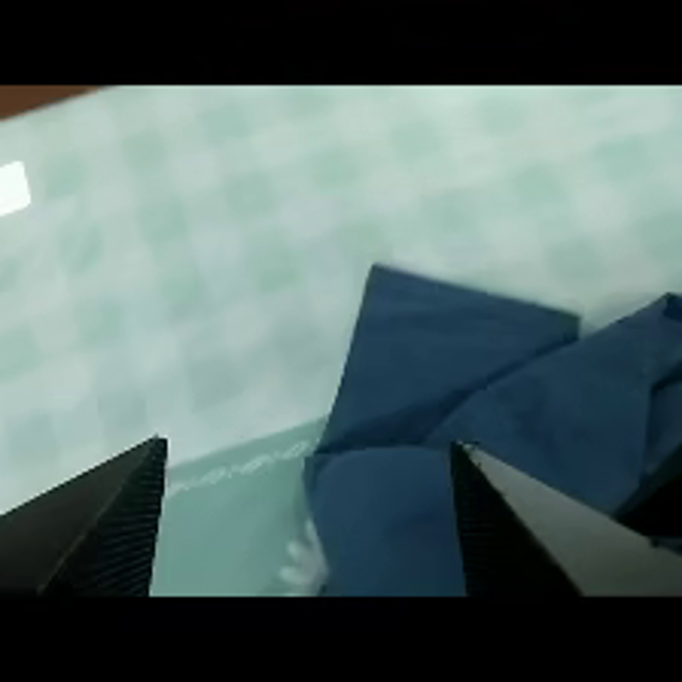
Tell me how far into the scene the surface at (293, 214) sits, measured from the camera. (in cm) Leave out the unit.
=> 62.4
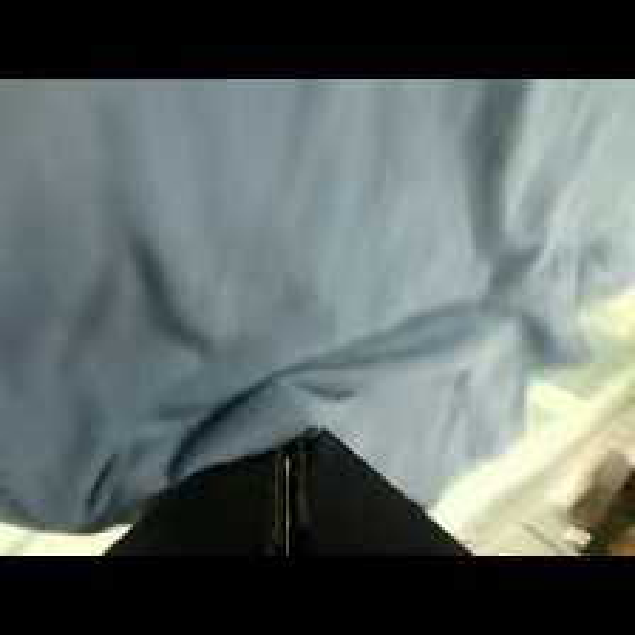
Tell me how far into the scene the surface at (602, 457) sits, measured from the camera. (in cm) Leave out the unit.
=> 54.8
